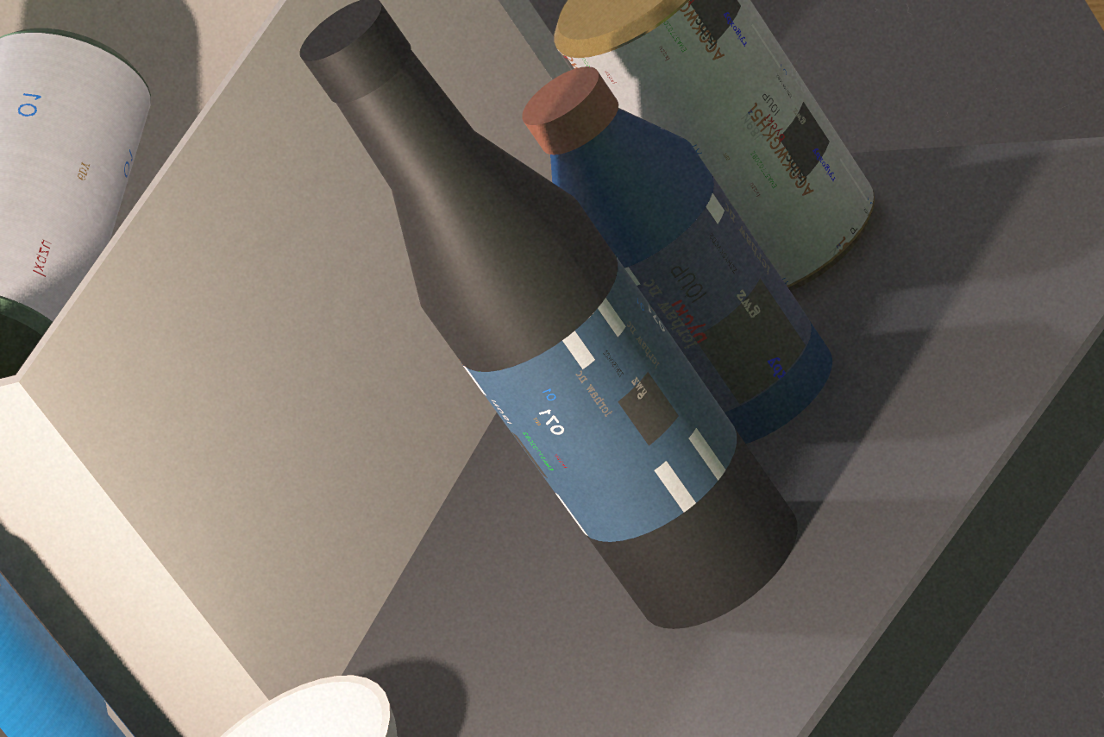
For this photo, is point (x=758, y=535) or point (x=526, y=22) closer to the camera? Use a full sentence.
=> Checking point (x=758, y=535) against point (x=526, y=22), the one with less depth is point (x=758, y=535).
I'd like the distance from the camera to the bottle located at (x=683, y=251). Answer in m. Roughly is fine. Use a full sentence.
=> The estimated depth of the bottle located at (x=683, y=251) from the camera is 1.5 meters.
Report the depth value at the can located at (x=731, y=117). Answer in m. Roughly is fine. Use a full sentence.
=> The z-distance from the camera to the can located at (x=731, y=117) is 1.5 meters.
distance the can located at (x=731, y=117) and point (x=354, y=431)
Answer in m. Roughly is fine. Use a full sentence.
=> Measured point to point, the can located at (x=731, y=117) and point (x=354, y=431) are 0.2 meters apart.
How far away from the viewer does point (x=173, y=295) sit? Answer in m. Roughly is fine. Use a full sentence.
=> From where the picture was taken, point (x=173, y=295) is about 1.5 meters away.
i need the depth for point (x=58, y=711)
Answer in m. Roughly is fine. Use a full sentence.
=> Point (x=58, y=711) sits 1.4 meters from the camera.
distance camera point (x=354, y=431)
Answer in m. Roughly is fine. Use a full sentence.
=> Point (x=354, y=431) lies at roughly 1.5 meters from the camera.
